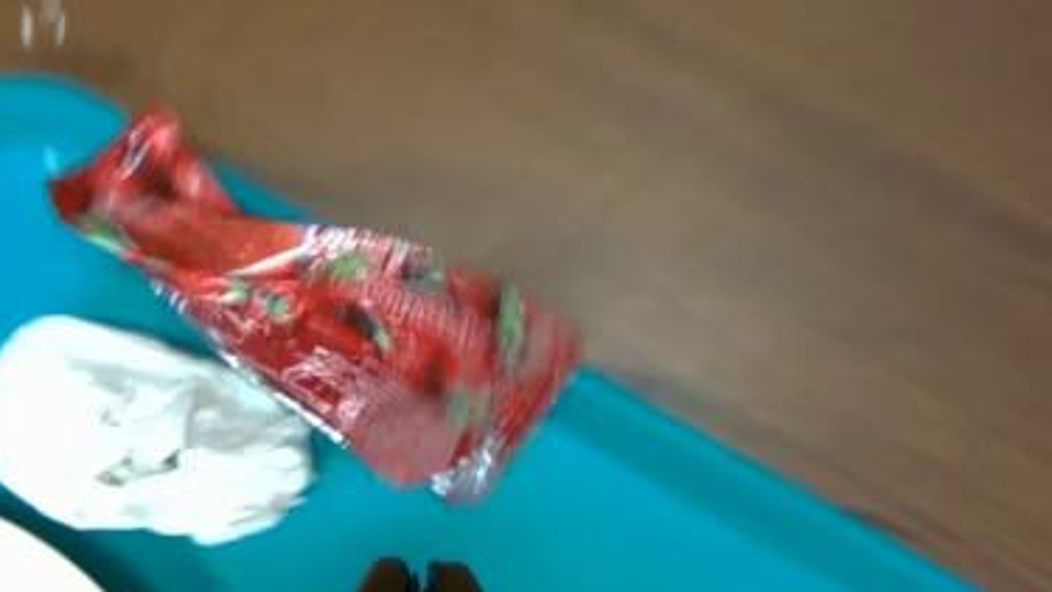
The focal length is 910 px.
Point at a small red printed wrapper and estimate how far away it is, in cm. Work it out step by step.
Location: (326, 315)
Edge pixels: (70, 171), (532, 431)
Apparent size = √((532 - 70)² + (431 - 171)²) = 530 px
Physical size ≈ 13.6 cm
Distance = focal length · physical size / apparent size = 910 · 13.6 / 530 = 23.4 cm
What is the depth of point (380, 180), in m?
0.257
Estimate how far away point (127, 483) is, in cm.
21.2
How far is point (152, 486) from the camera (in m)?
0.212
